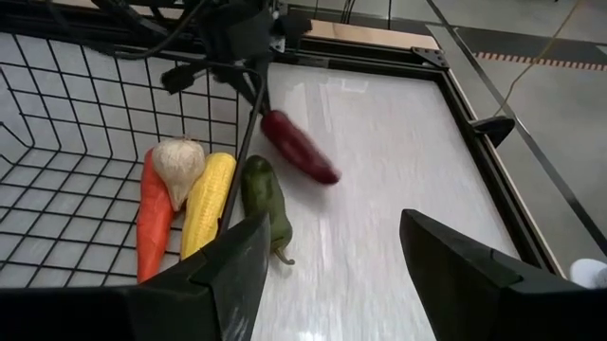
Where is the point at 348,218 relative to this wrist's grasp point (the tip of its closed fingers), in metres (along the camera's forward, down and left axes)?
(0.253, 0.036, -0.045)

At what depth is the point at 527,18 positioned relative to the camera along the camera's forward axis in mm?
3351

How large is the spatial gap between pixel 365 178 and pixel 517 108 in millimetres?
2656

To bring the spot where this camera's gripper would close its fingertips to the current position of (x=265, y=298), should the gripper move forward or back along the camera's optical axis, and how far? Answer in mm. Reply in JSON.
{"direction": "forward", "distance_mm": 181}

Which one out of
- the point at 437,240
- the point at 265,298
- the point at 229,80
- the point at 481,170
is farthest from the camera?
the point at 481,170

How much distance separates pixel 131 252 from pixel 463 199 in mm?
400

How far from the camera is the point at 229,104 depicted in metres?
0.452

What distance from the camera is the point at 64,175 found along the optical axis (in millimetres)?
337

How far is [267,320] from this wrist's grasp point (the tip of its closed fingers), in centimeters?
20.9

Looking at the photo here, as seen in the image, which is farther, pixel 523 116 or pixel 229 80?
pixel 523 116

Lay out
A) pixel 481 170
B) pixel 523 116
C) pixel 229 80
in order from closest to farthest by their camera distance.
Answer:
1. pixel 229 80
2. pixel 481 170
3. pixel 523 116

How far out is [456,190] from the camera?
416mm

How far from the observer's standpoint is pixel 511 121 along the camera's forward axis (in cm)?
47.6

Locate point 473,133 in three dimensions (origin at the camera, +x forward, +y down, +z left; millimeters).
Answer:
(476, -61, -269)

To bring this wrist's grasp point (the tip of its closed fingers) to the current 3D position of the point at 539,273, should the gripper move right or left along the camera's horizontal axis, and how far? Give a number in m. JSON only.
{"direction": "right", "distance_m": 0.038}

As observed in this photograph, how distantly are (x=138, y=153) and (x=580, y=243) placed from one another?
7.207 feet

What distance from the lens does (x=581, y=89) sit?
2.787 meters

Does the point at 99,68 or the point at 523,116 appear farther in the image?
the point at 523,116

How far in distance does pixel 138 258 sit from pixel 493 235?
0.399m

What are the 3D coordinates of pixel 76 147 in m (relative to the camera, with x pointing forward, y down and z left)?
(0.364, -0.030, 0.271)

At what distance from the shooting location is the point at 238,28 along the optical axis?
290mm

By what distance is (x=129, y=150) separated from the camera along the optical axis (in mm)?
373

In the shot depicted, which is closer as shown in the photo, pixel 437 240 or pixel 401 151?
pixel 437 240

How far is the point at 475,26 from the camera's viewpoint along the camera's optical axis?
10.367 feet

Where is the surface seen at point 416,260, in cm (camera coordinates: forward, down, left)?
(9.1, 2.6, -3.4)

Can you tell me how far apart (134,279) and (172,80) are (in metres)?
0.199

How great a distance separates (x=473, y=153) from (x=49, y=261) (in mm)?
542
